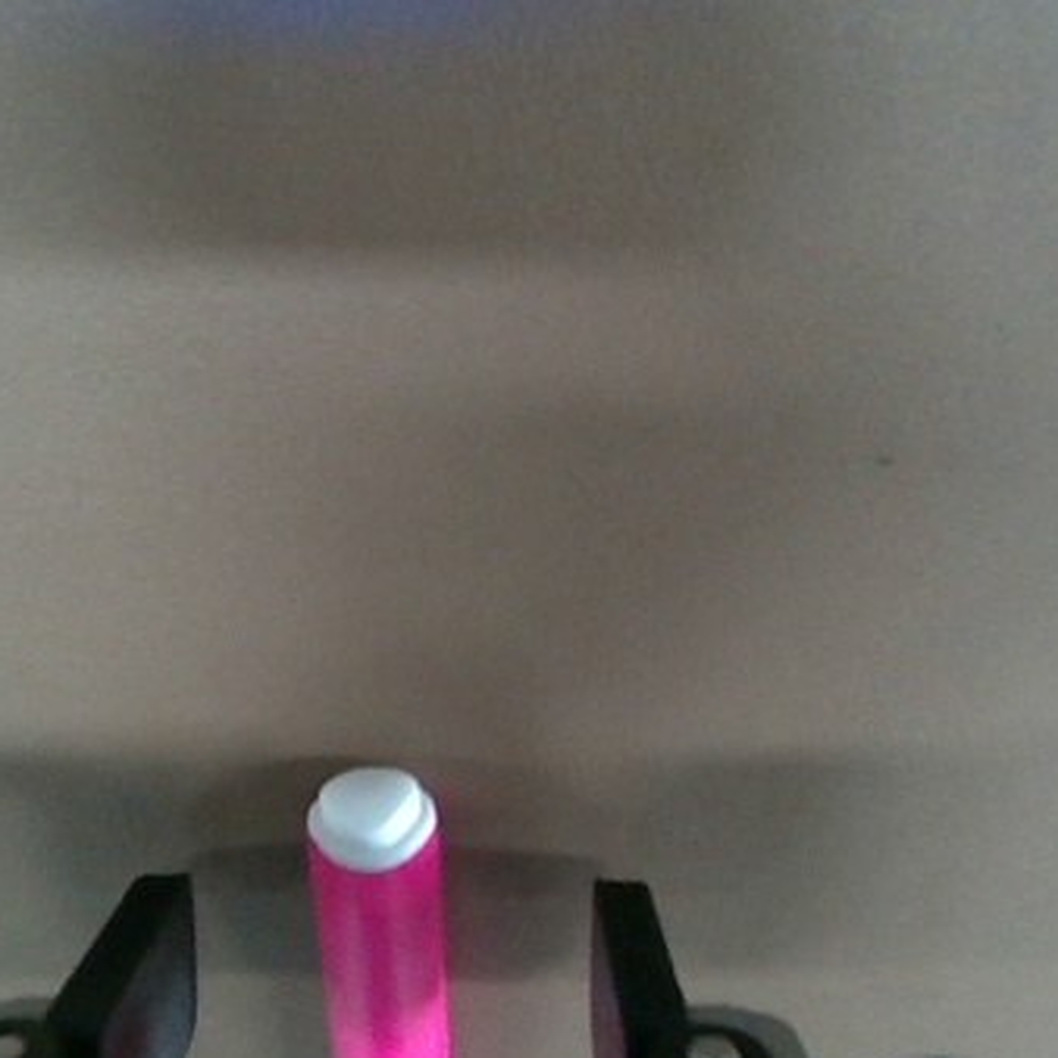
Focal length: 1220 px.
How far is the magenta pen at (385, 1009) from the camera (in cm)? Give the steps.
True span ≈ 1.5 cm
Opposite edges: (329, 1013), (448, 1006)
Span in the image = √((448 − 329)² + (1013 − 1006)²) = 119 px
Distance from the camera = focal length × true span / span in the image = 1220 × 1.5 / 119 = 15.4 cm
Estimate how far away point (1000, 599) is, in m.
0.14
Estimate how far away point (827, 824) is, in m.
0.15
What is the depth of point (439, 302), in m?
0.12
